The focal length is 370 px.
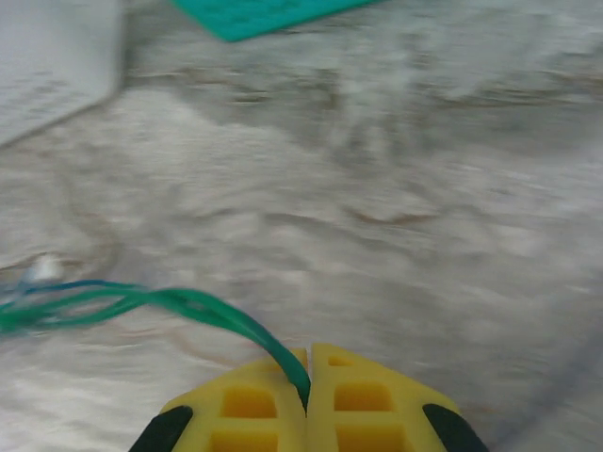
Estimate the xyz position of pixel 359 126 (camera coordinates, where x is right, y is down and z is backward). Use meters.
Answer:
(0.028, -0.050, -0.184)

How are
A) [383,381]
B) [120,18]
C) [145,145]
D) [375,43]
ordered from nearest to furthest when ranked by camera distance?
[383,381] → [375,43] → [145,145] → [120,18]

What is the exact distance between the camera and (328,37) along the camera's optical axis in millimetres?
212

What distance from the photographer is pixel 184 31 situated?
25.8 centimetres

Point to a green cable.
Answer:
(189, 301)

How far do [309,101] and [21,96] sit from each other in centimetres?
18.1

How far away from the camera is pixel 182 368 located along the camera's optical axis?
17.0 cm

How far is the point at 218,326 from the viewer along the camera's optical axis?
17.3 cm

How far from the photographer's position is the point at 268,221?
18.2cm

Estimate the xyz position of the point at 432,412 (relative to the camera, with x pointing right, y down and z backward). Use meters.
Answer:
(0.022, 0.031, -0.061)

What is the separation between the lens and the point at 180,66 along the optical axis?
246 millimetres

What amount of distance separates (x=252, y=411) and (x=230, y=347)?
0.097 m

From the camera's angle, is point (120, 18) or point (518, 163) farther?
point (120, 18)

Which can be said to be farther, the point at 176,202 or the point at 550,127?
the point at 176,202

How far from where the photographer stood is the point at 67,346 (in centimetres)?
19.6

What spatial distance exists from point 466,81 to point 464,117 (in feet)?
0.066

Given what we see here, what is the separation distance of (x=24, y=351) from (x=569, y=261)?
27.1cm

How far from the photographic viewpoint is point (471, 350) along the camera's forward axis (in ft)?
0.443
